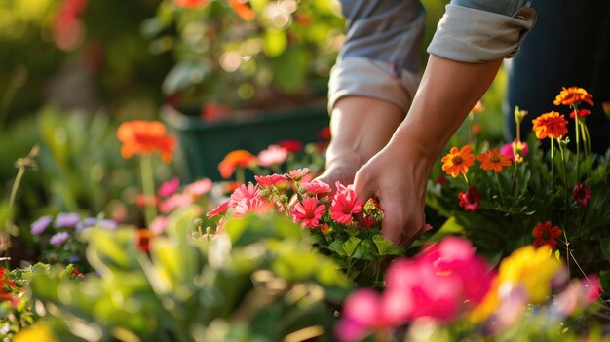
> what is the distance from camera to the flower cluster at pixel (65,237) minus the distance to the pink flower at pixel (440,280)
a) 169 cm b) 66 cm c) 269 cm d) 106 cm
b) 66 cm
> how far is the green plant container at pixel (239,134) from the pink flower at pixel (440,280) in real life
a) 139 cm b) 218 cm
a) 139 cm
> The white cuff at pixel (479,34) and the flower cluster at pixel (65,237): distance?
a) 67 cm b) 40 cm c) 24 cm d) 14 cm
a) 67 cm
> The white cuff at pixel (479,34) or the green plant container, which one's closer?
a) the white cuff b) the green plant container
a) the white cuff
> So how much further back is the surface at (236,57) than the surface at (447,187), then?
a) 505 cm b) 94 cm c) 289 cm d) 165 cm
b) 94 cm
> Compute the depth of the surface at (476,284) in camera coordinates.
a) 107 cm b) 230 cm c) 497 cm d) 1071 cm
a) 107 cm
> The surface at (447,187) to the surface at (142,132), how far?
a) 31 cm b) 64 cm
b) 64 cm
